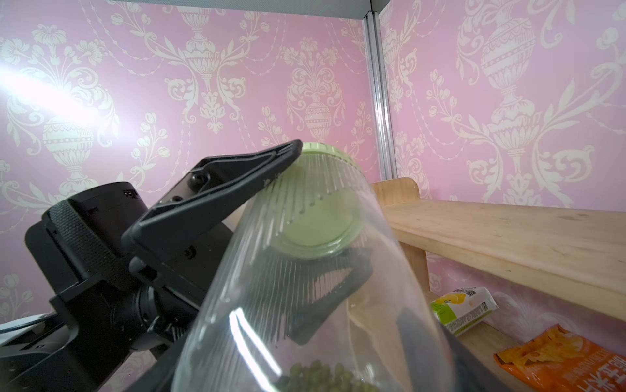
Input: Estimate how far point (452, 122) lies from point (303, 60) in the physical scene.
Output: Around 411 mm, point to point.
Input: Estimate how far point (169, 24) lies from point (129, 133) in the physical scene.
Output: Around 250 mm, point to point.
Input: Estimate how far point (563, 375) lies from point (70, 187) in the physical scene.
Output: Around 844 mm, point to point.
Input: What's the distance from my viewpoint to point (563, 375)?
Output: About 253 mm.
